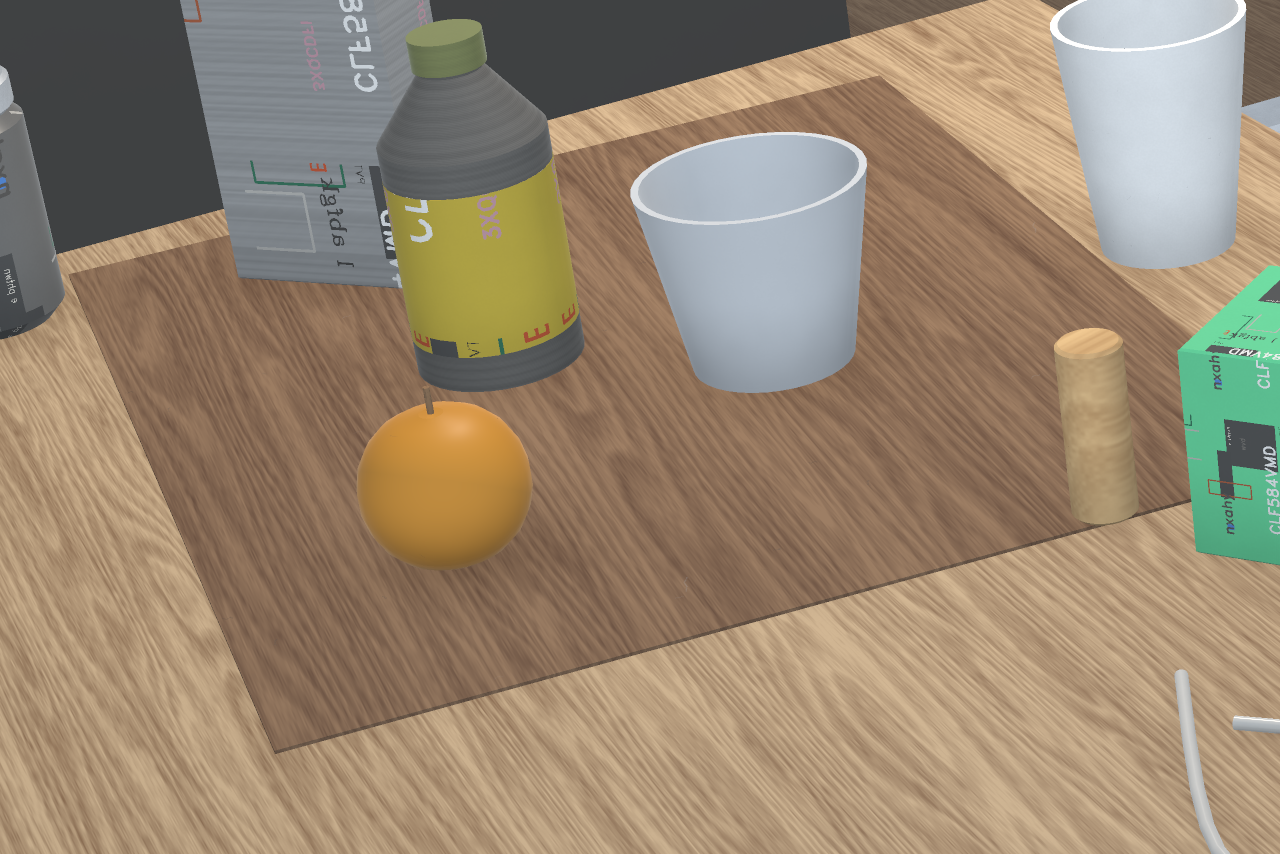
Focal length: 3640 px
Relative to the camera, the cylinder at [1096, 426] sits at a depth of 1.24 meters.
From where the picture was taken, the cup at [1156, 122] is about 1.42 meters away.
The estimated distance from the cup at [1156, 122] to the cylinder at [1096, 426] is 0.22 meters.
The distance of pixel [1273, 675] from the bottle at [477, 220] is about 0.40 meters.
